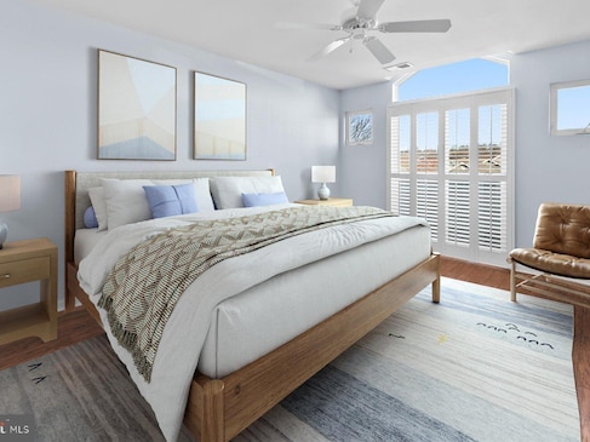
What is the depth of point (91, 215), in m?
2.79
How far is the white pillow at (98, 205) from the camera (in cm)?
273.2
